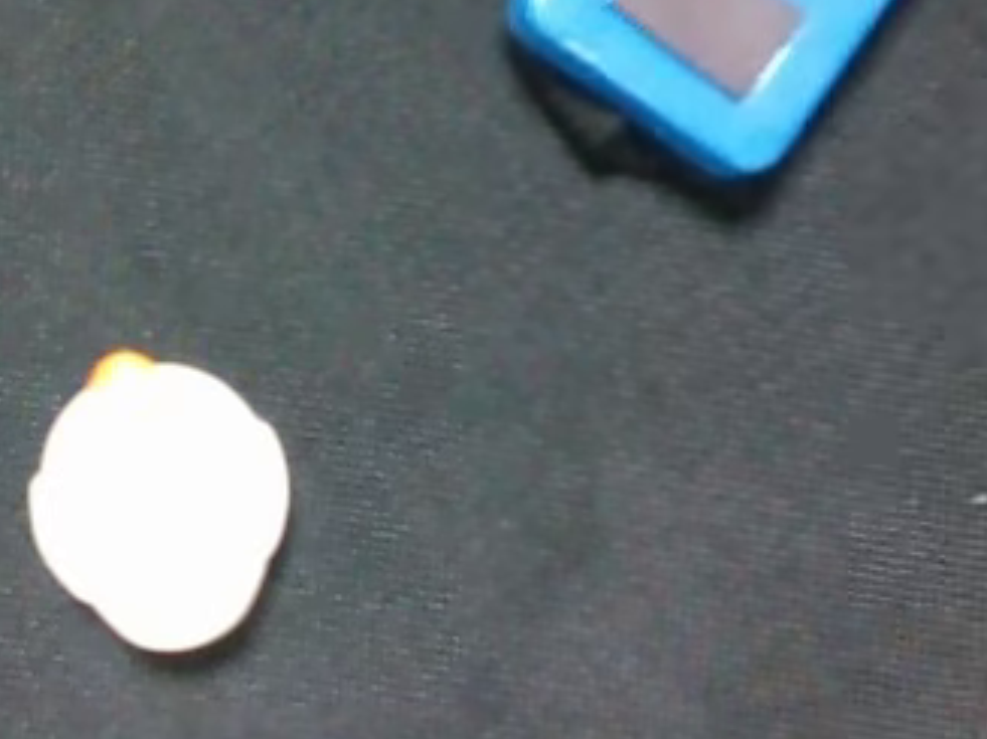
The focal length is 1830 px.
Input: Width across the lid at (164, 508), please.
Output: Just about 0.046 meters.
